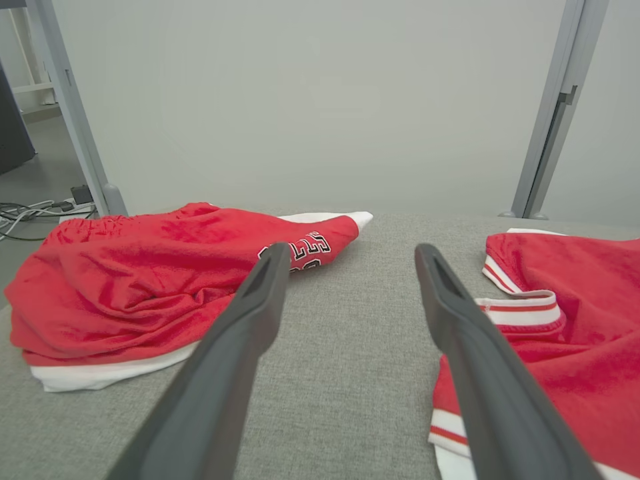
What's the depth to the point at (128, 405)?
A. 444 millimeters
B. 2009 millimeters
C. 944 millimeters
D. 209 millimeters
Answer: D
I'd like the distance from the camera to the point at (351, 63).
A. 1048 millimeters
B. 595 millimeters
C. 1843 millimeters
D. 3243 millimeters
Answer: B
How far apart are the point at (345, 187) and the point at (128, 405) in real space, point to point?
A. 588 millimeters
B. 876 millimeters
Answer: A
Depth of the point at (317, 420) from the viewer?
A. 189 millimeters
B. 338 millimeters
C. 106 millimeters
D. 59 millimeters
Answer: A
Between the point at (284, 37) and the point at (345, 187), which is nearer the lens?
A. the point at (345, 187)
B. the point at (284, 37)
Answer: B
